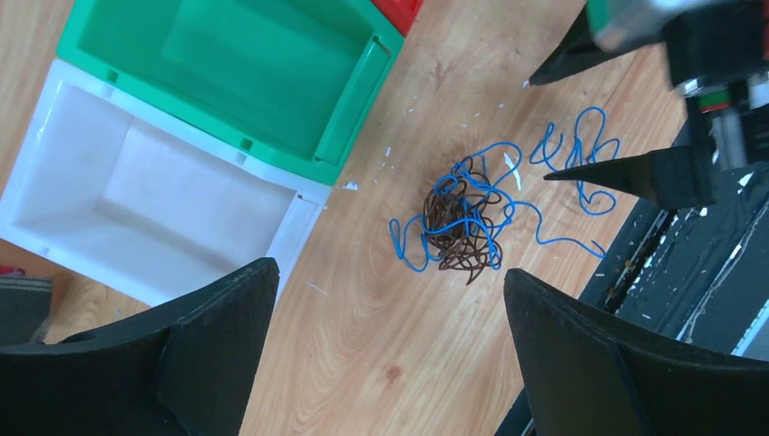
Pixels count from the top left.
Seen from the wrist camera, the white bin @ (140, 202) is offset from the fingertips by 21.1 centimetres to the left.
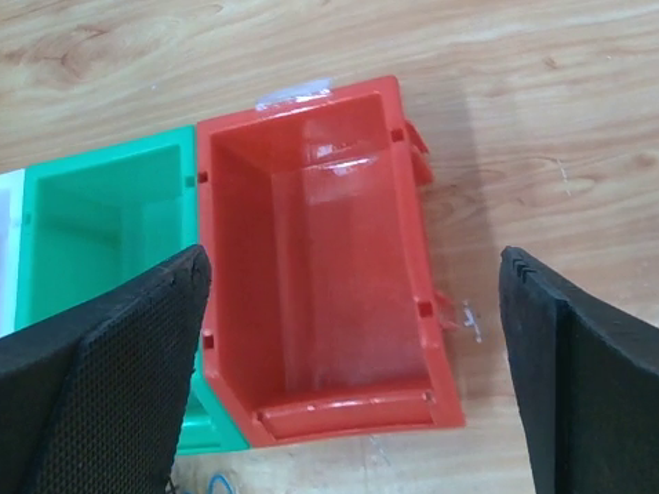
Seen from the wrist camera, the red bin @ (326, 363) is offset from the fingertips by 2.6 centimetres to the left.
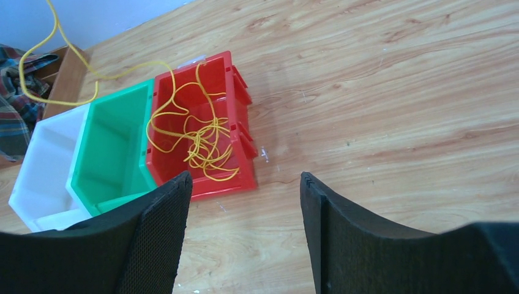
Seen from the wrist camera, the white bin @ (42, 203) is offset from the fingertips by 33.1 centimetres to the left.
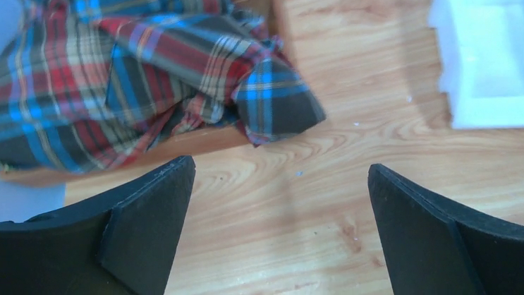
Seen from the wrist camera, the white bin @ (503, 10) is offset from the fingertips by 25.7 centimetres to the right.
